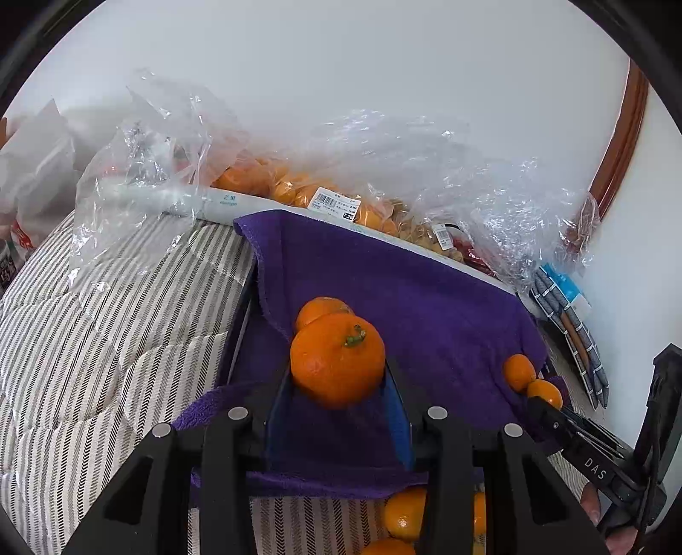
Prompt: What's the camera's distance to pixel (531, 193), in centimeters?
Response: Pixel (531, 193) sits about 28.4 cm away.

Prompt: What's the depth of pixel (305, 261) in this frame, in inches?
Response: That's 8.8 in.

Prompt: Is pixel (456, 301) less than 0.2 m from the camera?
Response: Nope

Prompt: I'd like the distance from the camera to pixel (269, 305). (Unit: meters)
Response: Depth: 0.170 m.

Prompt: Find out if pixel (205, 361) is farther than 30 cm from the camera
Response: Nope

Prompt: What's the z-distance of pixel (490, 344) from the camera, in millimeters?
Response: It's roughly 241 mm from the lens.

